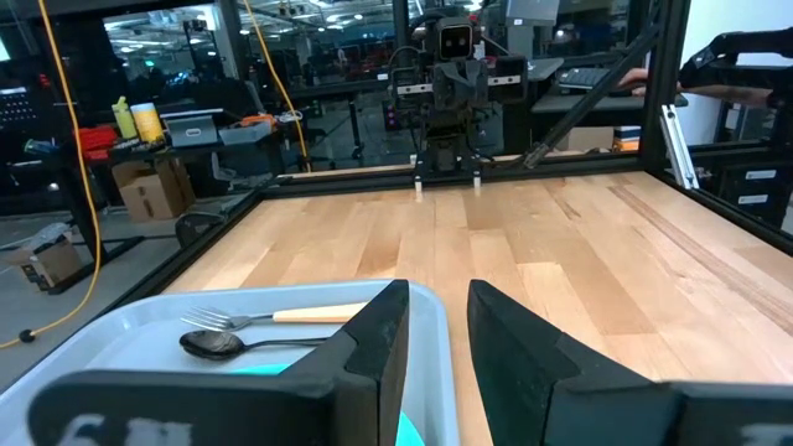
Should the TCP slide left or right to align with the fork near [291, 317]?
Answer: left
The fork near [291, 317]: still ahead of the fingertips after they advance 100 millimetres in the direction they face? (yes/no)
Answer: yes
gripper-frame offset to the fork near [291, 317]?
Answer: left: 124 millimetres / down: 176 millimetres / forward: 261 millimetres
